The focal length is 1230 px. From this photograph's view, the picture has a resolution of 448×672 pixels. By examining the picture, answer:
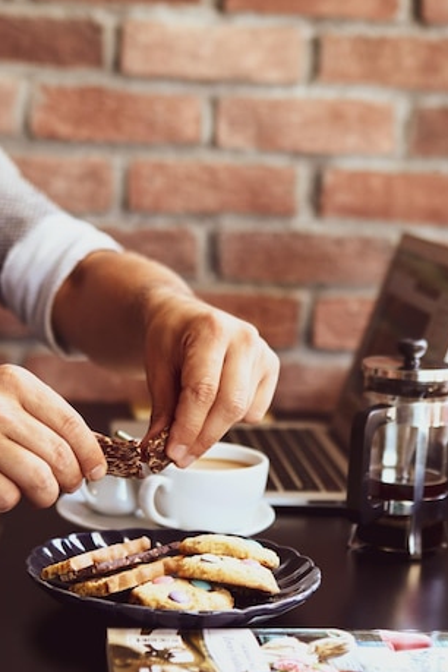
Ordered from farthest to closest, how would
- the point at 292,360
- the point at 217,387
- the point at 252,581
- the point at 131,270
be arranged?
the point at 292,360 > the point at 131,270 > the point at 217,387 > the point at 252,581

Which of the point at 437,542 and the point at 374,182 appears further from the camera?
the point at 374,182

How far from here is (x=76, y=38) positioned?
1.58 metres

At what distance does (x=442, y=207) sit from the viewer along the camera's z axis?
1658 mm

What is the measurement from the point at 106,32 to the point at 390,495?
814mm

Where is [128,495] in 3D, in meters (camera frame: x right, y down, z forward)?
(-0.08, 0.14, 1.07)

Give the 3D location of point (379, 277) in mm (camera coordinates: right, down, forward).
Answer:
(210, -79, 1661)

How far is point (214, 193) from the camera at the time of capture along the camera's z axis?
1.63 m

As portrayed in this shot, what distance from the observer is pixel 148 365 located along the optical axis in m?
1.20

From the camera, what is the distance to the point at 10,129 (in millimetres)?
1597

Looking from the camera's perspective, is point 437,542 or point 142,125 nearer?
point 437,542

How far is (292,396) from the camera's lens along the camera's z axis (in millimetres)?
1684

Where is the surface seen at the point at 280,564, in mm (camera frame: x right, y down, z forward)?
(43, 173, 932)

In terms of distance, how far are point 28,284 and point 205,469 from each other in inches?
19.6

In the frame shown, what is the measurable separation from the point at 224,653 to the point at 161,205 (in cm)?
94

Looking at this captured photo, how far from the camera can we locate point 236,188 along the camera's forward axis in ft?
5.34

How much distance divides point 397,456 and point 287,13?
2.31ft

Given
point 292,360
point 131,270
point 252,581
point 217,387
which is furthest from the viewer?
point 292,360

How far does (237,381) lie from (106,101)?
664 mm

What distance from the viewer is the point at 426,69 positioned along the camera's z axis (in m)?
1.63

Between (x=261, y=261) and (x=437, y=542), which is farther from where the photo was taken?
(x=261, y=261)

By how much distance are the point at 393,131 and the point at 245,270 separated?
27 centimetres

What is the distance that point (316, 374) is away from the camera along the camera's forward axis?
5.52 ft
